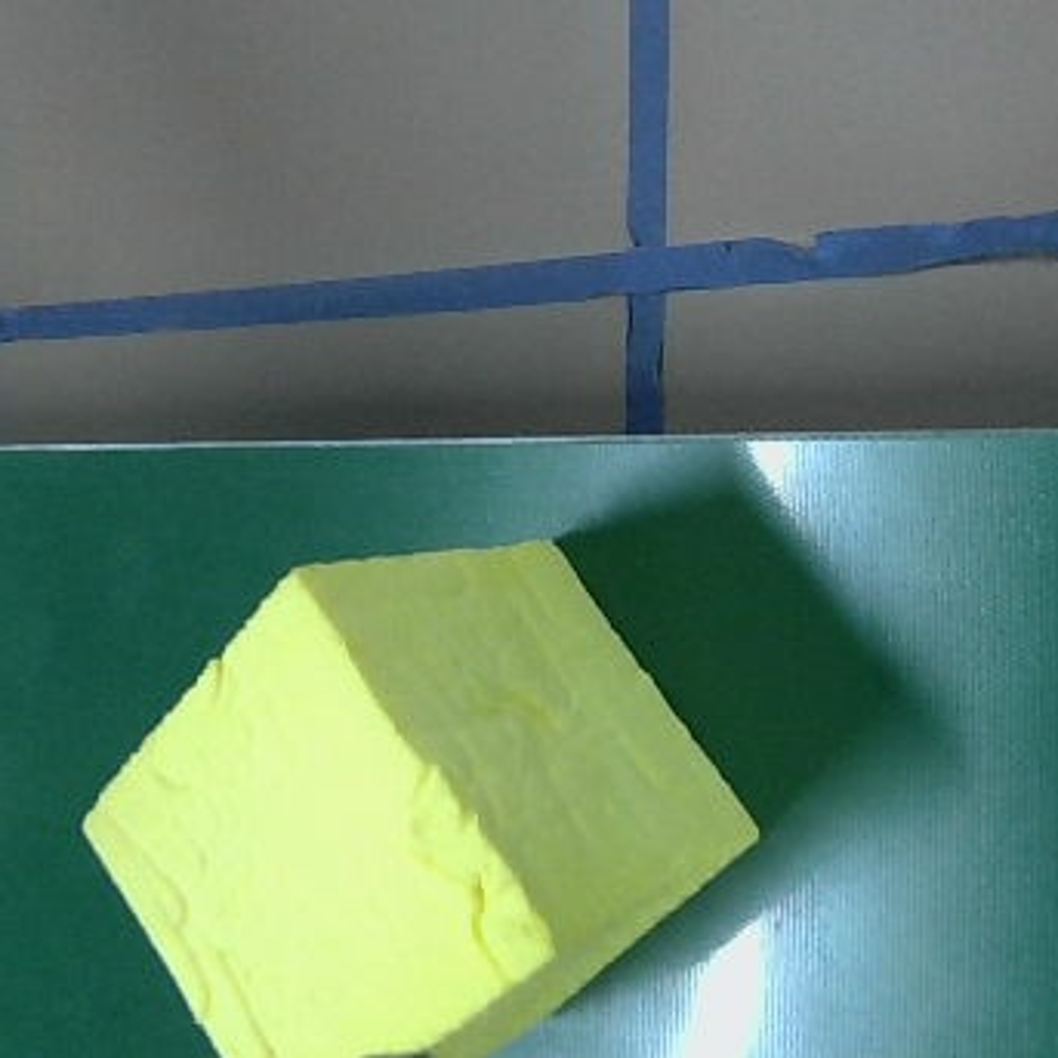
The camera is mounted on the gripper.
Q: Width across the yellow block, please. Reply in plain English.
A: The breadth of the yellow block is about 8.4 centimeters.
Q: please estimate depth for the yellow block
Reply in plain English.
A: The yellow block has a depth from the camera of 18.8 centimeters.
